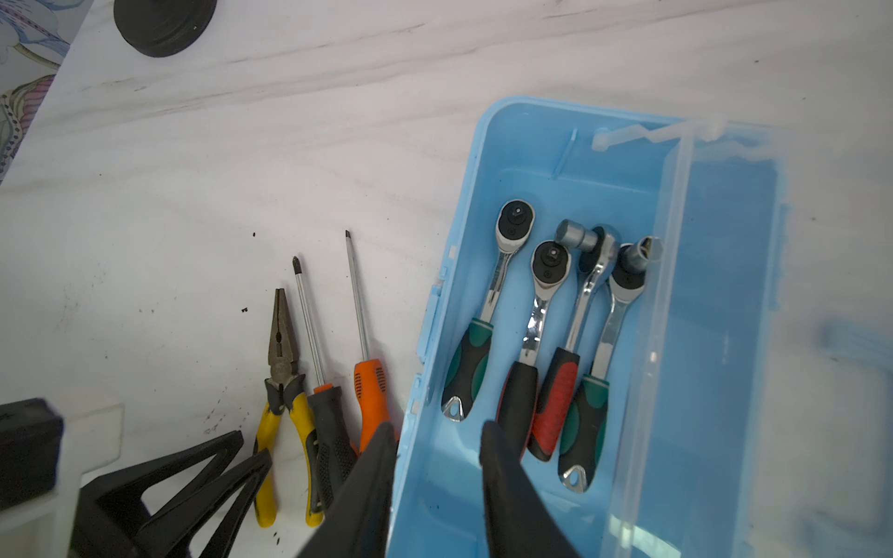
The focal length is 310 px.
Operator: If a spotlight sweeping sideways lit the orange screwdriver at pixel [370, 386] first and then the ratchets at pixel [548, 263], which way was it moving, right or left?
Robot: right
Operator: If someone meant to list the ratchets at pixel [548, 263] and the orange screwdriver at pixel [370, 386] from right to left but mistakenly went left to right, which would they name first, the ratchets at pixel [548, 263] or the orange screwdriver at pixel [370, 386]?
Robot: the orange screwdriver
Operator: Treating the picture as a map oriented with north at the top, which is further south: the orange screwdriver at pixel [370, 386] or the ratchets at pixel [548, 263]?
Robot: the orange screwdriver
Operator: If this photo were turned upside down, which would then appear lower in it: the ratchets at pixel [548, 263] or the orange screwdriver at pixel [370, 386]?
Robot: the ratchets
